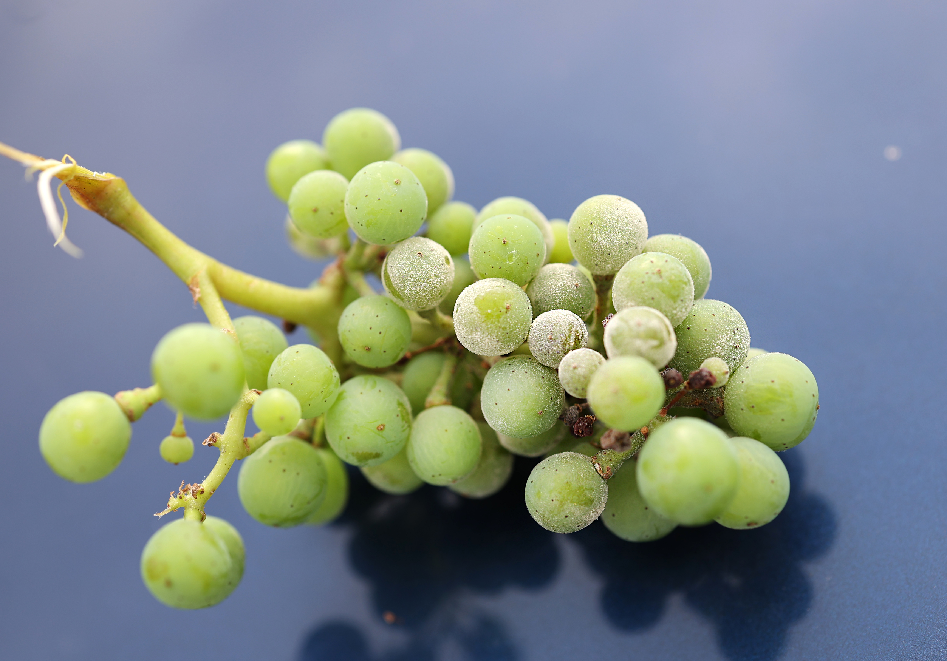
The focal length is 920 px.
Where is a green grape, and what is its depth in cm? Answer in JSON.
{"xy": [689, 471], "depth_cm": 9.7}
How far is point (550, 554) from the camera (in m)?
0.14
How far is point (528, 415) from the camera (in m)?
0.12
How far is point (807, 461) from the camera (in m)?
0.14
